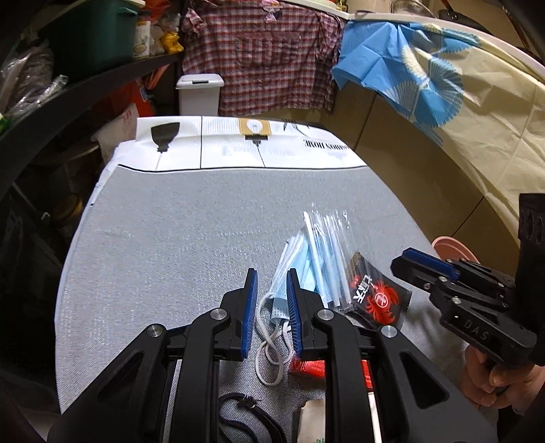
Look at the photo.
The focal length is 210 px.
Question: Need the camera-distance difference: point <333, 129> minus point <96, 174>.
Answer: 0.718 metres

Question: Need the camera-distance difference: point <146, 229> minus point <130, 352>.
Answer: 0.144 metres

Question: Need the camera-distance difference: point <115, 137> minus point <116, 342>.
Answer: 0.220 metres

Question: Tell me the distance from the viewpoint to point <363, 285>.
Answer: 0.191 metres

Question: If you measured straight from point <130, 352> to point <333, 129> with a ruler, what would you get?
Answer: 1.201 metres

